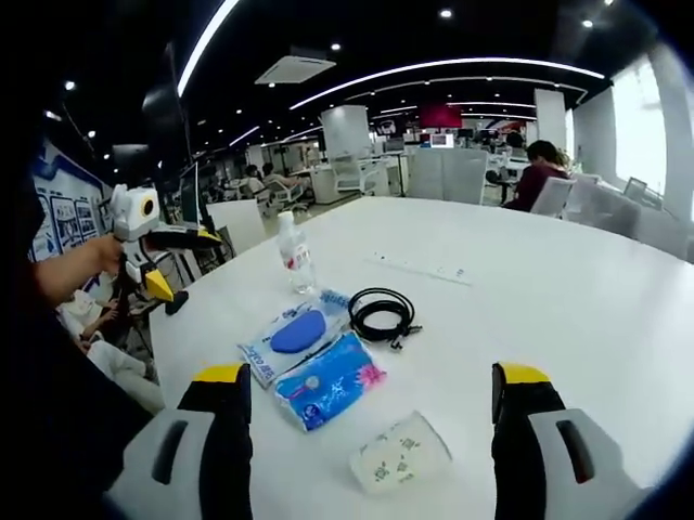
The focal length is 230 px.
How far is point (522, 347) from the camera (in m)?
0.286
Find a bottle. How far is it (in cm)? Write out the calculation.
Pixel: (295, 254)
Endpoints: (282, 256), (307, 248)
Span in the image = sqrt((307 - 282)^2 + (256 - 248)^2) = 26 px
True span: about 5.5 cm
Depth = focal length * true span / span in the image = 230 * 5.5 / 26 = 48.7 cm
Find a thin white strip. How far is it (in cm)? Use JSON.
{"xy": [348, 83], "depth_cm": 348.7}
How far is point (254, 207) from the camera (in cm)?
206.3
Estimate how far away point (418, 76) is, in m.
3.662
